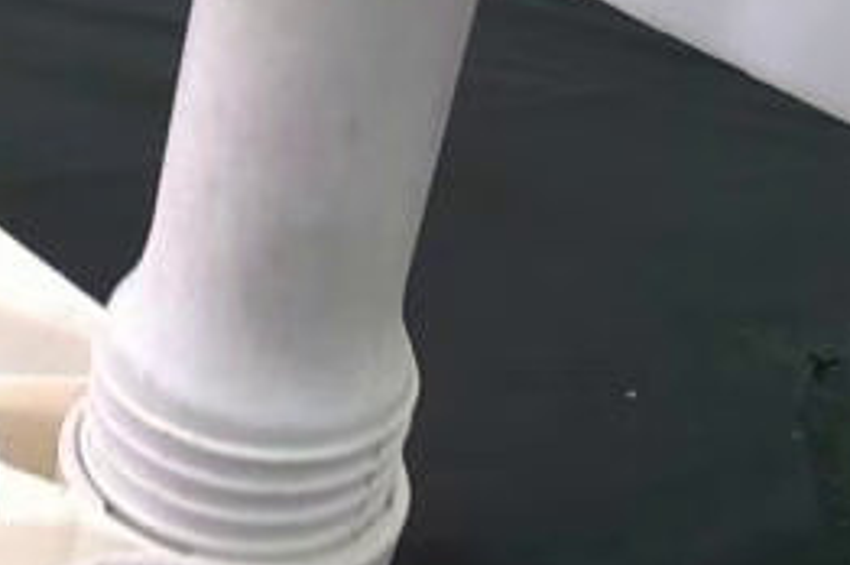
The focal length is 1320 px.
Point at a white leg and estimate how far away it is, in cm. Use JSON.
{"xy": [251, 397], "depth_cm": 17.5}
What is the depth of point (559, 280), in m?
0.363
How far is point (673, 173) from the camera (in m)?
0.450
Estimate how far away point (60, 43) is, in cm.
42.9
